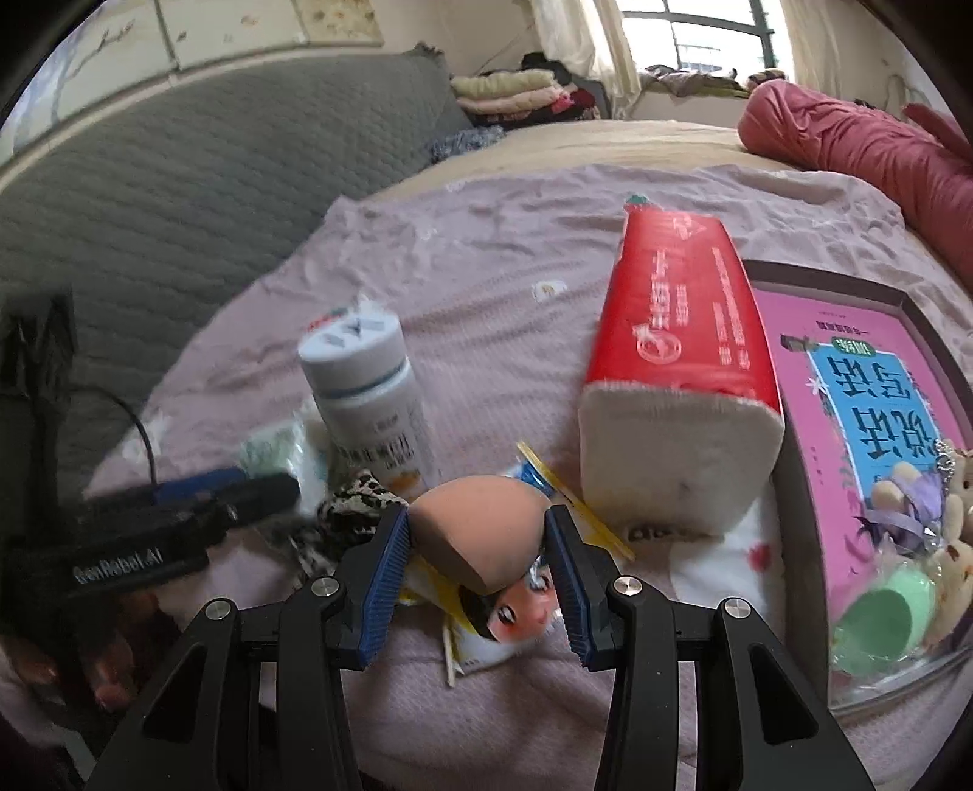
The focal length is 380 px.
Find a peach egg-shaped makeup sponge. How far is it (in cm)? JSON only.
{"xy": [478, 528], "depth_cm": 10.2}
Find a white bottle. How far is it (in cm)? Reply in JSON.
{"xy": [356, 366], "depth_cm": 14.6}
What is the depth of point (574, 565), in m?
0.09
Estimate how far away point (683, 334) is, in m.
0.12
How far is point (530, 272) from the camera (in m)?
0.34
